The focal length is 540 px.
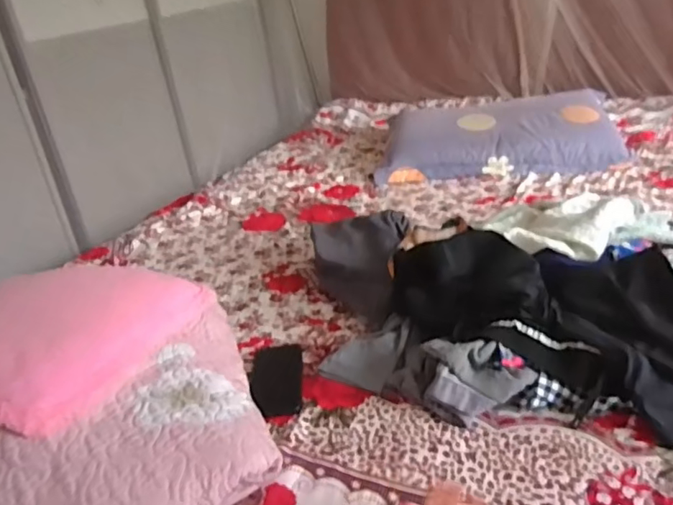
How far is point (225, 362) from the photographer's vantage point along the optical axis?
836 millimetres

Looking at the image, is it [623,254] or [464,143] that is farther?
[464,143]

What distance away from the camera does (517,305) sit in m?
0.759

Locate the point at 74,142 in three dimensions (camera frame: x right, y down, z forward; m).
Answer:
(-0.761, -0.321, 1.576)

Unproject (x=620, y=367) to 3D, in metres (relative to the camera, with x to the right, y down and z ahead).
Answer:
(0.369, 0.150, 0.705)

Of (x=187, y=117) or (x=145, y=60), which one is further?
(x=187, y=117)

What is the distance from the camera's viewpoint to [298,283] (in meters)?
1.090

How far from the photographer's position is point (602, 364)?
28.01 inches

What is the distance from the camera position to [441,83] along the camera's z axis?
192.3 centimetres

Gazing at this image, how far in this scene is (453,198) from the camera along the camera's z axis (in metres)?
1.386

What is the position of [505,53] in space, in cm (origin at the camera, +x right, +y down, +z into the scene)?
(56.2, -66.2, 180.7)

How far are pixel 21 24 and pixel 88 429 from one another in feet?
3.905

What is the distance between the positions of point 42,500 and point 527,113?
1.413 m

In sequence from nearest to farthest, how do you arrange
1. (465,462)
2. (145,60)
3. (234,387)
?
(465,462) → (234,387) → (145,60)

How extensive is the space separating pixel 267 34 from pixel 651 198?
1.472 meters

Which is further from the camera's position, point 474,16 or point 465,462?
point 474,16

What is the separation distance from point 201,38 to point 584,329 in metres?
1.643

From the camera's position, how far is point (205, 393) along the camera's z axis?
728mm

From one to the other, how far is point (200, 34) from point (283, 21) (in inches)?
13.25

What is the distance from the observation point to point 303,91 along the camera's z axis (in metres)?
2.148

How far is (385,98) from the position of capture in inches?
78.47

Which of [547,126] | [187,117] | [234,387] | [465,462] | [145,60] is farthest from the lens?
[187,117]

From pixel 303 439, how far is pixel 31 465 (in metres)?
0.318
